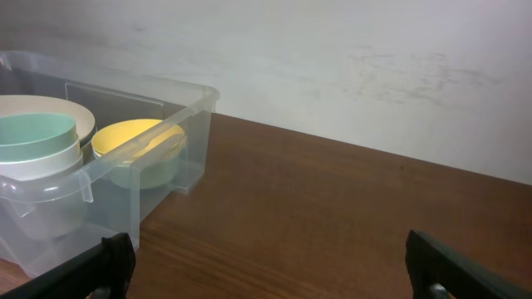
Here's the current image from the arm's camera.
**Question:** Tell me which way, left or right, the TCP should go for the yellow bowl seen at 122,131.
**Answer:** left

**Question:** Give the along-axis distance from the fingertip plane to the yellow bowl seen at 122,131. Use metres. Just the number.
**Answer:** 0.307

